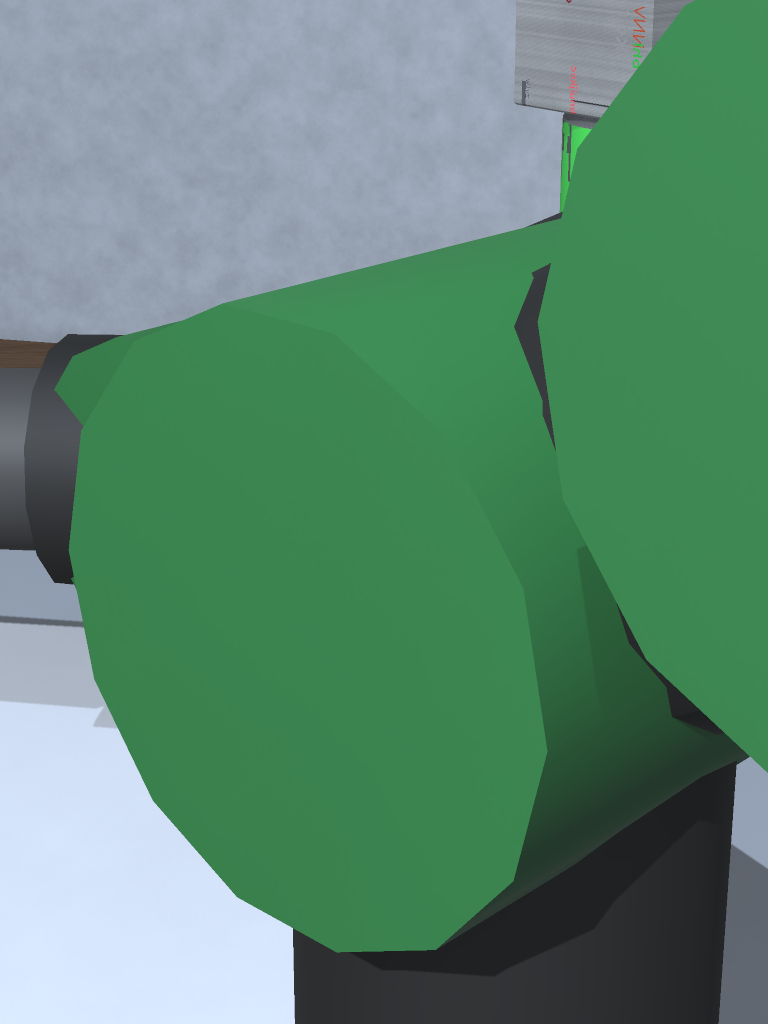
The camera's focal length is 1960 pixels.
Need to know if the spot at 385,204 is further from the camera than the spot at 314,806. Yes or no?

yes

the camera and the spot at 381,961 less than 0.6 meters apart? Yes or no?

yes

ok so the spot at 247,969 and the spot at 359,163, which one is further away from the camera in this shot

the spot at 359,163

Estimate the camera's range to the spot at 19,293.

3.735 meters

